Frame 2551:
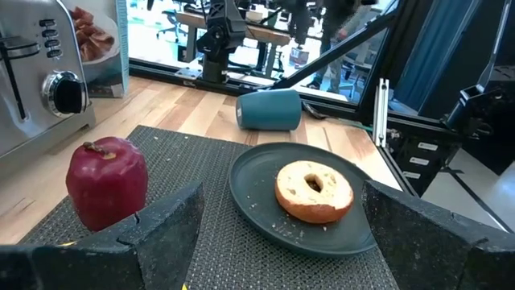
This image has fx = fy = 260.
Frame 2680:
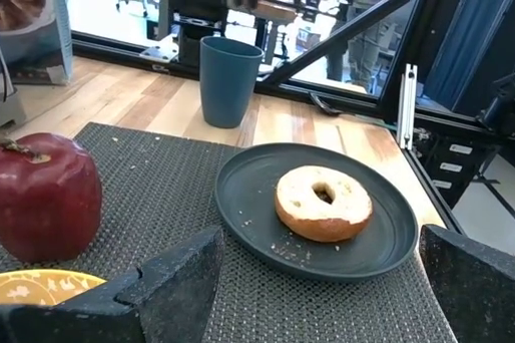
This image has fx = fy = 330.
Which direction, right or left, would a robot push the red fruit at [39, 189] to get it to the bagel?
right
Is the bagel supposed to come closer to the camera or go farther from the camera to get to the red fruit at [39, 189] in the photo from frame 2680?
closer
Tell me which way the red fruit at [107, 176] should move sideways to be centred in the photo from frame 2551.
right
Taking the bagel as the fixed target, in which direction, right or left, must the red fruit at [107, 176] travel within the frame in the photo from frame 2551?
right
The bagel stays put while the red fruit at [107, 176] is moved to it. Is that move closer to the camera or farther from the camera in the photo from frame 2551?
farther
